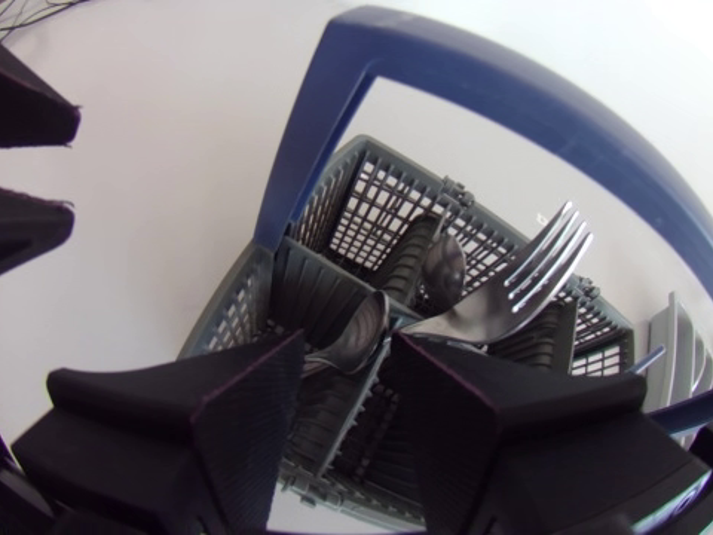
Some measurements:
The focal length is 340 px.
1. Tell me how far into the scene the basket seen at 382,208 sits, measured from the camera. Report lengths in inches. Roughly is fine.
Close to 7 in.
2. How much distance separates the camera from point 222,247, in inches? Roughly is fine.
The depth is 9 in.
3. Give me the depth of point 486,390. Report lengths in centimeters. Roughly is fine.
Depth: 5 cm.
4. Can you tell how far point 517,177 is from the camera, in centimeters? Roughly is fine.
I'd say 39 cm.
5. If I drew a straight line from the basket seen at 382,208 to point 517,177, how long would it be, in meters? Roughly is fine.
My estimate is 0.29 m.
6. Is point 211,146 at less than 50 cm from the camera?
yes
